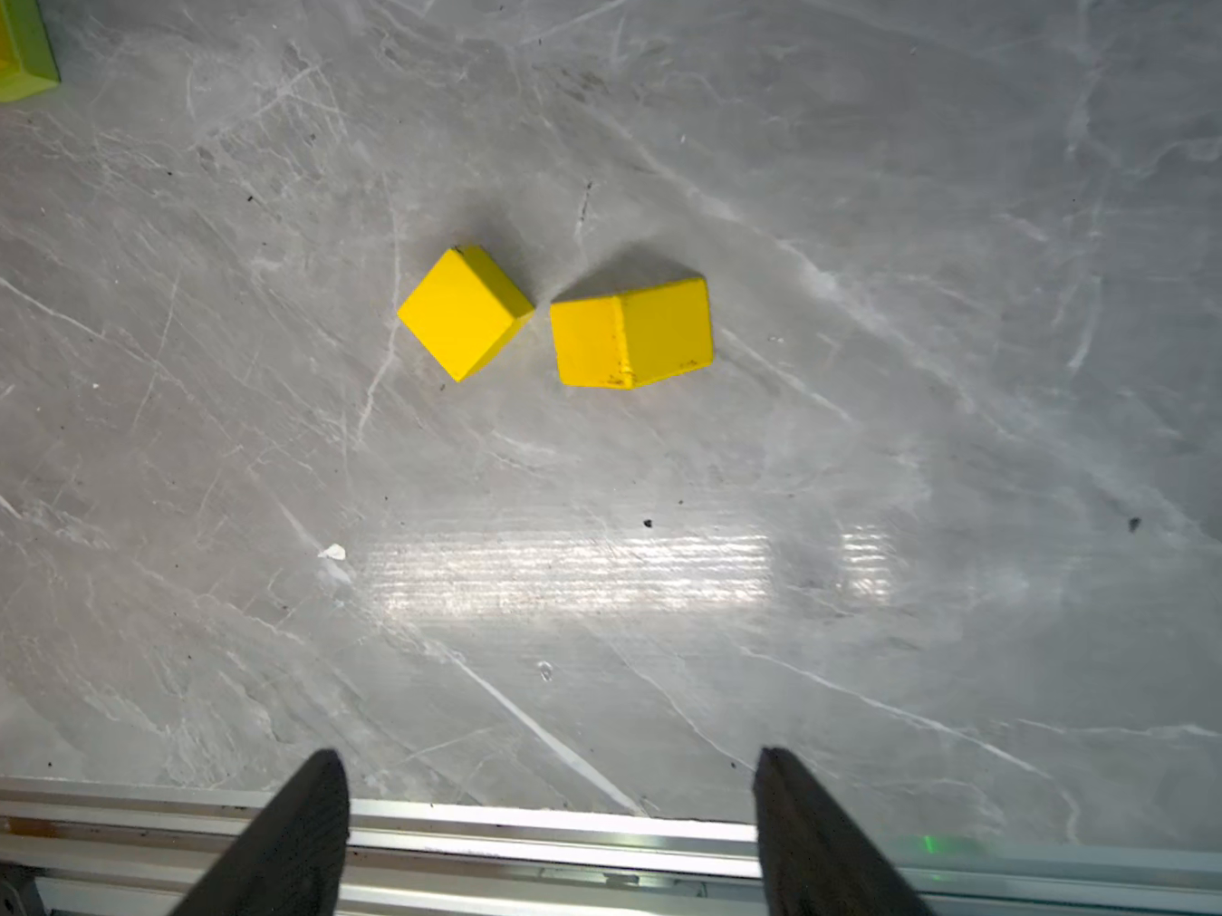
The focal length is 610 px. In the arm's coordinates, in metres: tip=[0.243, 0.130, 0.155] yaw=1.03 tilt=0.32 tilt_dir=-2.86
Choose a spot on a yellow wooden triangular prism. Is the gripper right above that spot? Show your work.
Yellow wooden triangular prism: at (631, 333)
Spot straight below the gripper: (634, 478)
Gap right in the picture ≈ 0.000 m
Gap up in the picture ≈ 0.052 m
Picture right, in the arm's axes = (cos(yaw), sin(yaw)) = (cos(1.03), sin(1.03)) = (0.515, 0.857)
Picture up, in the arm's axes = (-sin(yaw), cos(yaw)) = (-0.857, 0.515)
Move = gap right * picture right + gap up * picture up = 0.000 * (0.515, 0.857) + 0.052 * (-0.857, 0.515) = (-0.045, 0.027) m
New position = tip + move = (0.243, 0.130) + (-0.045, 0.027) = (0.198, 0.157) m
Distance to move = sqrt((-0.045)^2 + 0.027^2) = 0.052 m
Lined up (within 0.02 m)? 0.052 >= 0.02, so no
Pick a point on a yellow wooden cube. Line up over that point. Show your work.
Yellow wooden cube: at (464, 311)
Spot straight below the gripper: (634, 478)
Gap right in the picture ≈ -0.054 m
Gap up in the picture ≈ 0.059 m
Picture right, in the arm's axes = (cos(yaw), sin(yaw)) = (cos(1.03), sin(1.03)) = (0.515, 0.857)
Picture up, in the arm's axes = (-sin(yaw), cos(yaw)) = (-0.857, 0.515)
Move = gap right * picture right + gap up * picture up = -0.054 * (0.515, 0.857) + 0.059 * (-0.857, 0.515) = (-0.078, -0.016) m
New position = tip + move = (0.243, 0.130) + (-0.078, -0.016) = (0.165, 0.114) m
Distance to move = sqrt((-0.078)^2 + (-0.016)^2) = 0.080 m
Lined up before the move (within 0.02 m)? 0.080 >= 0.02, so no
